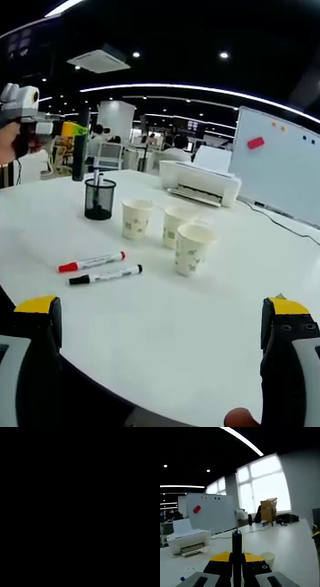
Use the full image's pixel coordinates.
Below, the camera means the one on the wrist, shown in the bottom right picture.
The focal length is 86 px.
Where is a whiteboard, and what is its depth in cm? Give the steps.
Position in the image: (211, 512)
Opposite edges: (212, 494), (212, 534)
Size in the image = 534 - 494 = 40 px
Actual size ≈ 60.3 cm
Distance from the camera = focal length · actual size / size in the image = 86 · 60.3 / 40 = 129.6 cm
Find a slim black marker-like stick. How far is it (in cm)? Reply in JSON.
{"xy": [236, 557], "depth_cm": 9.8}
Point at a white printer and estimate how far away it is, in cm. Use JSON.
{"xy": [188, 541], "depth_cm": 63.2}
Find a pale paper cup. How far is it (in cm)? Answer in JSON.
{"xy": [268, 558], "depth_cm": 32.6}
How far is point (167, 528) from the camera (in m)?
1.608
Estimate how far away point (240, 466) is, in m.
2.829
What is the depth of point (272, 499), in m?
1.496
